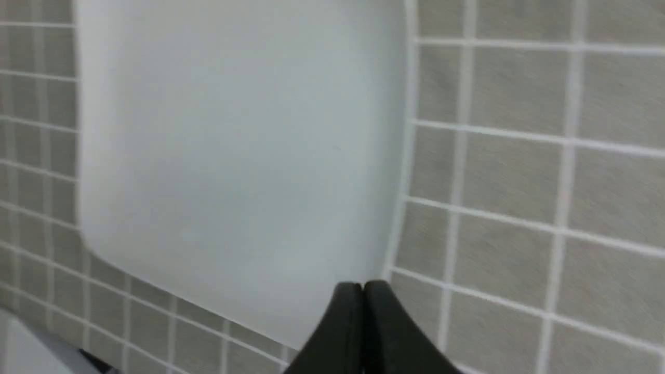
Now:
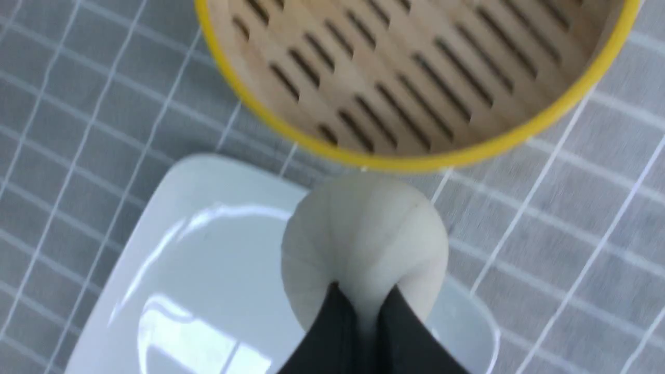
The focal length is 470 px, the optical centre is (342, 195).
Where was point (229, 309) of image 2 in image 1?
[202, 97]
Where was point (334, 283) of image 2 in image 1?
on the gripper
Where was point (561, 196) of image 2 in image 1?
out of view
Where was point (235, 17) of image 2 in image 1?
out of view
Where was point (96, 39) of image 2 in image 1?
out of view
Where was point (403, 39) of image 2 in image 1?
out of view
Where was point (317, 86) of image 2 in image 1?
out of view
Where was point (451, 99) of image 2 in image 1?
out of view
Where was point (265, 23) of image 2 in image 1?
out of view
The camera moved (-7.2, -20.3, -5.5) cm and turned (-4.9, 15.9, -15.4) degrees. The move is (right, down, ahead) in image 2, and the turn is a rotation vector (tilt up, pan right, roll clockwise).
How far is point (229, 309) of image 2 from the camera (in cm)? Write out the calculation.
Same point in image 1: (202, 97)
Lens distortion: small
With the camera's turn undone = (202, 97) rotated by (4.9, -15.9, 15.4) degrees = (82, -20)
Disparity in y = -20 − 309 = -329 px
Pixels from centre = -20 − 195 = -215 px
Depth = (focal length × move down − pixels from centre × move ahead) ÷ disparity = (470 × (-20.3) − (-215) × (-5.5)) ÷ (-329) = (-9541 − 1182.5) ÷ (-329) = -10723.5 ÷ (-329) = 32.6 cm
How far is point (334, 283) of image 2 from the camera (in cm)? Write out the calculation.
Same point in image 1: it moves with the camera, so can't triangulate
Estimated depth ≈ 11.2 cm
